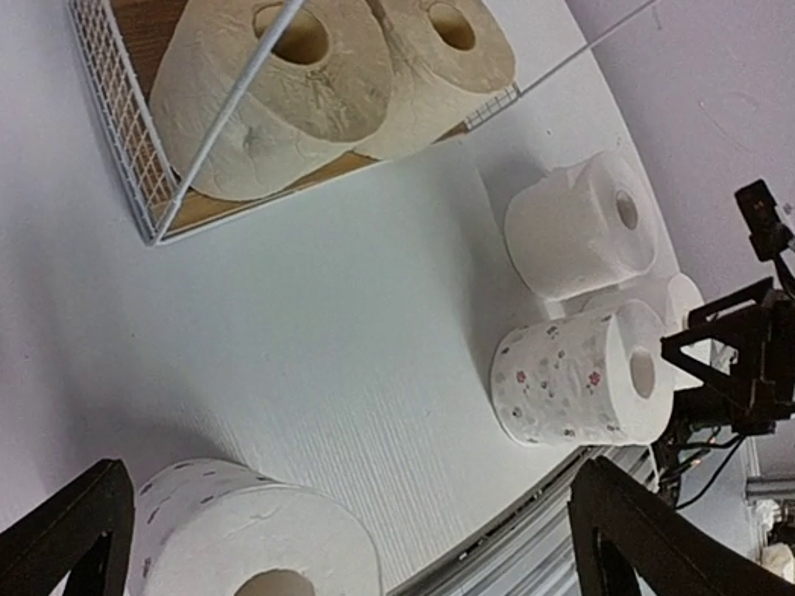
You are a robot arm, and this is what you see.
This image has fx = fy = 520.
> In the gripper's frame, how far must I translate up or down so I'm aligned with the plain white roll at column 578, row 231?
Down 79 millimetres.
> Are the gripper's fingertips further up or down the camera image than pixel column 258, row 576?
Up.
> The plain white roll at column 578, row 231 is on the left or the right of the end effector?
Right.
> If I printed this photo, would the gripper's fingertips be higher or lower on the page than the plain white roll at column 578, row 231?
Lower.
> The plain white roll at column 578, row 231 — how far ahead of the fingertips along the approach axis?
290 millimetres.
